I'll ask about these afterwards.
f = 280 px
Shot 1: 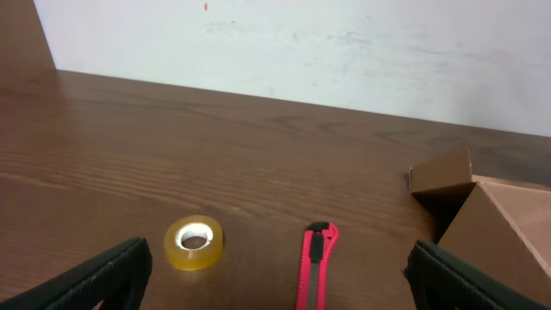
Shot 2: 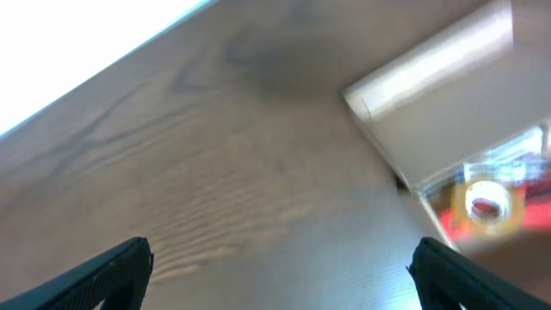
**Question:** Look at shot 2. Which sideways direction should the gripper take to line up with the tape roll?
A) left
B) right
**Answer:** B) right

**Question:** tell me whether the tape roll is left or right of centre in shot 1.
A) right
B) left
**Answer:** B) left

